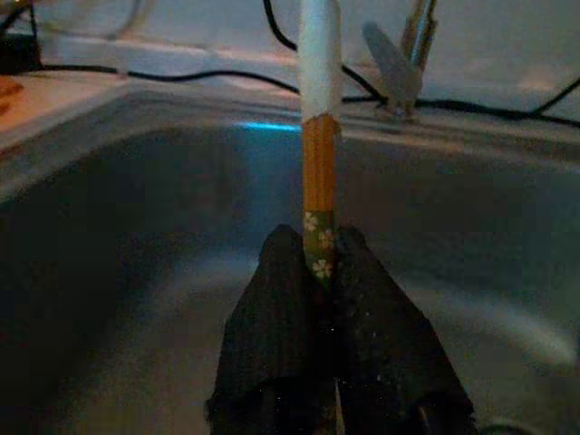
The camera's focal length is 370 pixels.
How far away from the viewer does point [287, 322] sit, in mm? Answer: 62
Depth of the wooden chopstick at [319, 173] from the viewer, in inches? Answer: 3.1
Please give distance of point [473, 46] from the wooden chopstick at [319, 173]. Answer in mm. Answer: 372
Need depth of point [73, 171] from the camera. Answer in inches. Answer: 9.4
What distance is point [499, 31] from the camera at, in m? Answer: 0.353
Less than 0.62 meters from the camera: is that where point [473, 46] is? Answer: yes
